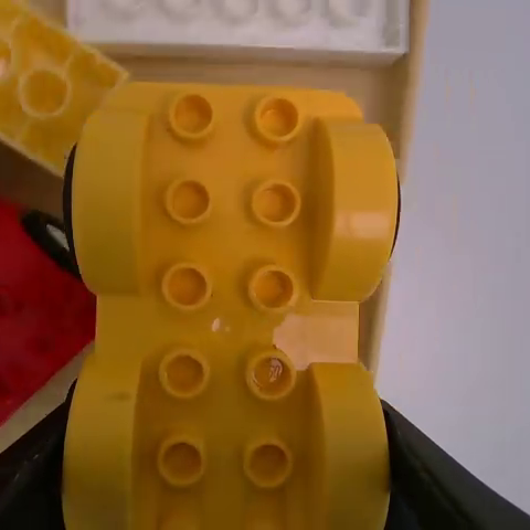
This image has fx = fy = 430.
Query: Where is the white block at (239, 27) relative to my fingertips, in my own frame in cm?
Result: right 0.7; up 8.1; forward 7.2
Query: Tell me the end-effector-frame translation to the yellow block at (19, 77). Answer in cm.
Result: left 5.0; up 6.9; forward 5.0
